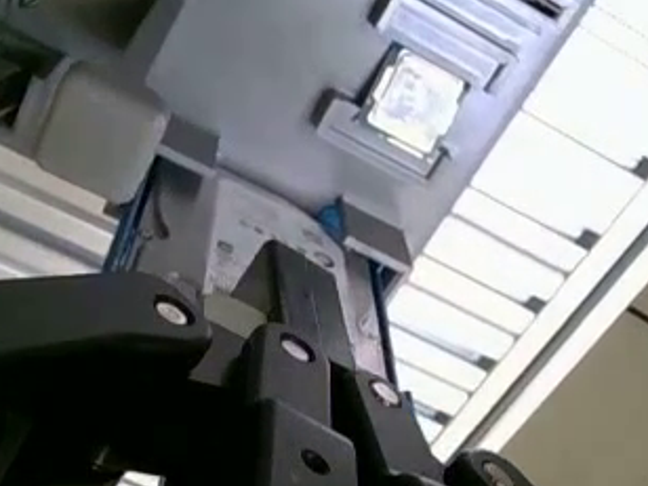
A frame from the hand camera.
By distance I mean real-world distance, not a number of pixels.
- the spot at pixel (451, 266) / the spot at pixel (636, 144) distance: 3.8 inches
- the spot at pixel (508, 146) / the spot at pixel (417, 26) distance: 2.9 inches
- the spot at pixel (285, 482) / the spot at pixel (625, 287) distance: 14.2 inches
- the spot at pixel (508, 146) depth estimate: 14.8 inches
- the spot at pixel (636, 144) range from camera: 15.0 inches
